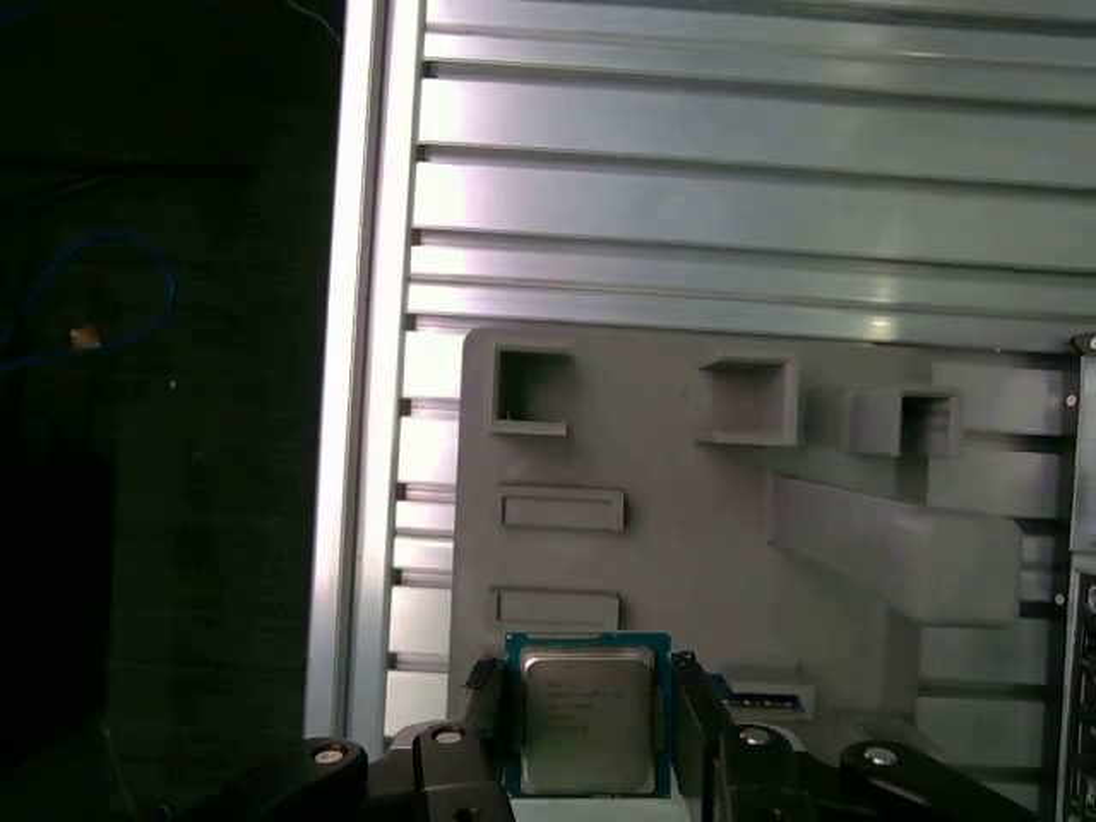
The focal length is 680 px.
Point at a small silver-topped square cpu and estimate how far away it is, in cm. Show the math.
Position in the image: (588, 701)
Edge pixels: (524, 720), (655, 720)
Span in the image = 655 - 524 = 131 px
Actual span ≈ 2.9 cm
Depth = focal length × actual span / span in the image = 680 × 2.9 / 131 = 15.1 cm
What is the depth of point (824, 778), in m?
0.110
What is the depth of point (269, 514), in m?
1.162
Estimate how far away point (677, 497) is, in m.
0.312
